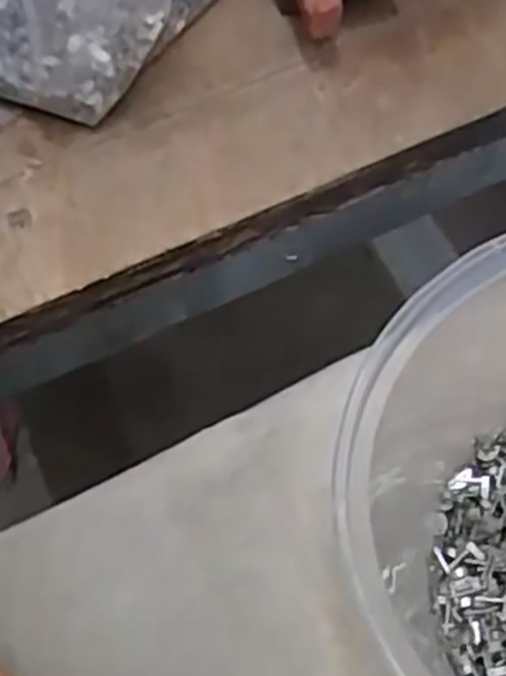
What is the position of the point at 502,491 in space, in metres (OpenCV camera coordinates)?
(0.067, 0.041, 0.230)

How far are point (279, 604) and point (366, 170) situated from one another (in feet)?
0.45

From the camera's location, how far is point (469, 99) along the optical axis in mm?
290

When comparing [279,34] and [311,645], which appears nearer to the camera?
[311,645]

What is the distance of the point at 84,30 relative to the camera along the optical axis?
0.964 feet

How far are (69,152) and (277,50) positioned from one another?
7.8 cm

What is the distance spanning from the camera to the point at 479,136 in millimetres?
291

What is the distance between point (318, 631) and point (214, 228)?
12.4cm

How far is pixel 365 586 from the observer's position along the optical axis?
17.5 centimetres

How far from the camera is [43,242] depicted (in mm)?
287

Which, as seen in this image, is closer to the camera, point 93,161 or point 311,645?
point 311,645

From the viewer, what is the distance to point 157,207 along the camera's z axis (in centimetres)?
28.8

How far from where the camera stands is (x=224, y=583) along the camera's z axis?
9.57 inches

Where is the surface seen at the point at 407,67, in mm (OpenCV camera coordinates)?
(52, -89, 299)

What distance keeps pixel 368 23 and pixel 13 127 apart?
126mm

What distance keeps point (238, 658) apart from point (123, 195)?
14.8cm

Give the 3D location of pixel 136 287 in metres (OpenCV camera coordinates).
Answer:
(-0.035, -0.015, 0.283)

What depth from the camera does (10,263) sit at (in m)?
0.28

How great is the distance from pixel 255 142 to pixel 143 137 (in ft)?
0.12

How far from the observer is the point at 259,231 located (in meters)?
0.29
